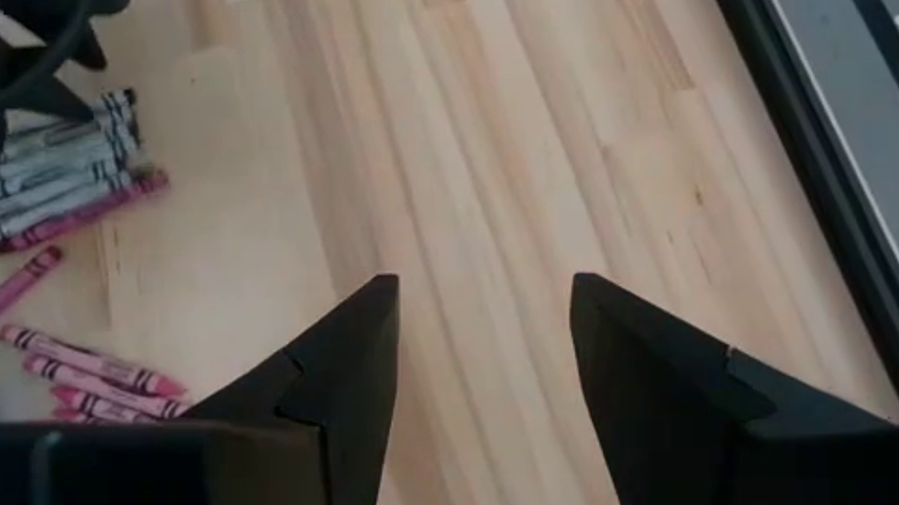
1. Sideways distance, fingertips to the crayons located at (x=53, y=171)? (Unit: centimetres)
20.7cm left
2. Measured only along the gripper's pointing direction, how far away from the fingertips is the crayons located at (x=53, y=171)? (Unit: centimetres)
20.0cm
